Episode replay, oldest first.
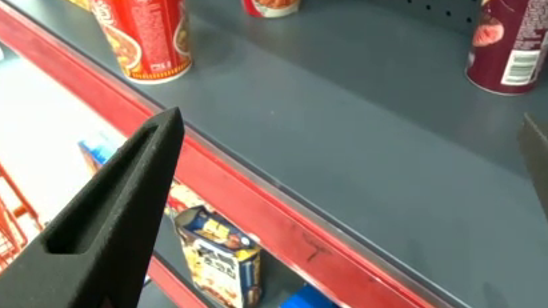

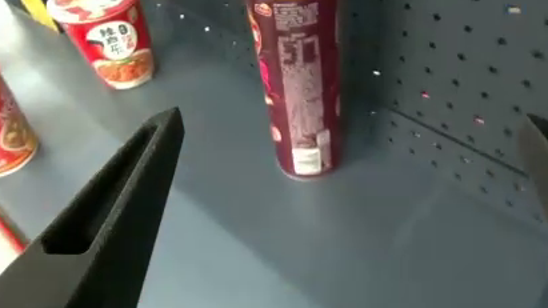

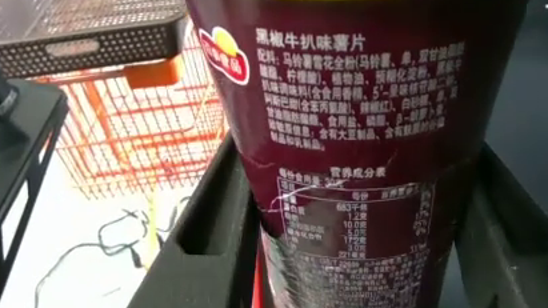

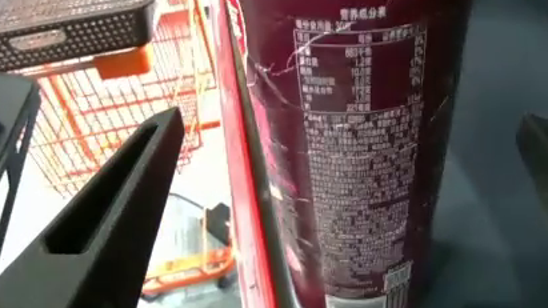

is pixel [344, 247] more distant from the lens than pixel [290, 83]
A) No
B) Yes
B
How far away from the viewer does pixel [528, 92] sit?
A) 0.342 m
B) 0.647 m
A
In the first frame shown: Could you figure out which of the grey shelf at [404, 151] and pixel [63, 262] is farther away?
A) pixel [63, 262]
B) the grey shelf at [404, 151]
B
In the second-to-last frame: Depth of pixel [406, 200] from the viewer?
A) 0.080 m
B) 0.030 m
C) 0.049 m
A
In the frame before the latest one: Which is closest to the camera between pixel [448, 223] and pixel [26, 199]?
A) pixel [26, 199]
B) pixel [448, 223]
B
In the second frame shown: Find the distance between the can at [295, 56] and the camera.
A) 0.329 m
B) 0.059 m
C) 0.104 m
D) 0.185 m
A
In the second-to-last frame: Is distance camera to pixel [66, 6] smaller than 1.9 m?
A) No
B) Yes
B
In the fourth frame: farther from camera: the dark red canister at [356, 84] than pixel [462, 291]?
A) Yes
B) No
B
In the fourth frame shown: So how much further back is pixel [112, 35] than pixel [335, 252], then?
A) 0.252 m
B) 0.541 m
B
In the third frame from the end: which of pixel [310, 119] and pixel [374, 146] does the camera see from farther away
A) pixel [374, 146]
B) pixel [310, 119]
A
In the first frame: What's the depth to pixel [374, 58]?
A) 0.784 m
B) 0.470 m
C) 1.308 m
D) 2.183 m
B
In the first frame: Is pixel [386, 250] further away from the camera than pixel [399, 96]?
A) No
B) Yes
A
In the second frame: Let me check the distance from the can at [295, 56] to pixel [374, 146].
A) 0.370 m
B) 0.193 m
B
